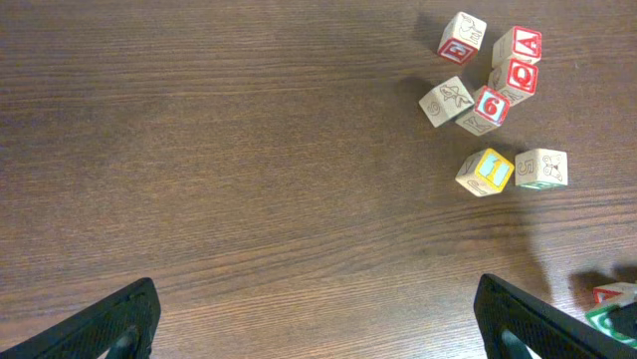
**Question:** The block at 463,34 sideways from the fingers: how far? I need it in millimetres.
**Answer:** 136 mm right

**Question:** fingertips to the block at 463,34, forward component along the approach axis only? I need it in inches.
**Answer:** about 10.3 in

